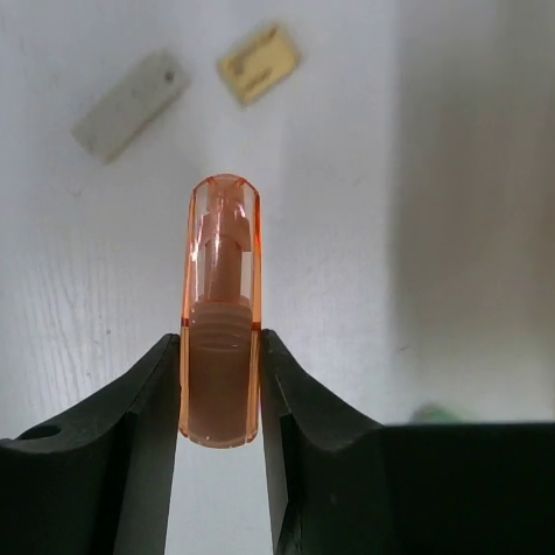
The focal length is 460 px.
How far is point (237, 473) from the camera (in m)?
0.242
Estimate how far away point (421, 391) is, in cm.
23.5
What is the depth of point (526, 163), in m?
0.217
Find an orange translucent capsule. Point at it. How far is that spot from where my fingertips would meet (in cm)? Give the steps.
Where the fingertips would meet: at (221, 342), depth ~ 14.9 cm
Orange translucent capsule: at (220, 311), depth ~ 13.8 cm
Forward = object depth - fingertip depth = 13.8 - 14.9 = -1.1 cm
Right of the fingertips ~ 0.0 cm
Down from the fingertips ~ -1.1 cm
Distance = sqrt(forward**2 + right**2 + down**2) = sqrt((-1.1)**2 + 0.0**2 + (-1.1)**2) = 1.6 cm
